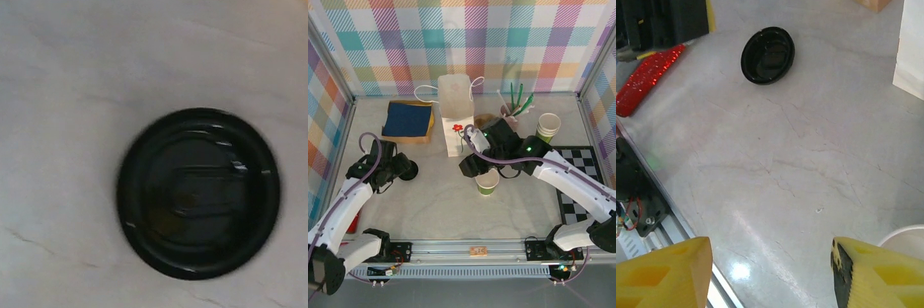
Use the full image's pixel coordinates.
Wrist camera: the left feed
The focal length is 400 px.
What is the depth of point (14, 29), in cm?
20.6
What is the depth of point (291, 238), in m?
0.25
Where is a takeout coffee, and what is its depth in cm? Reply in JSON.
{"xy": [199, 192], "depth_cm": 22.6}
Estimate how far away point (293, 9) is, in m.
0.26
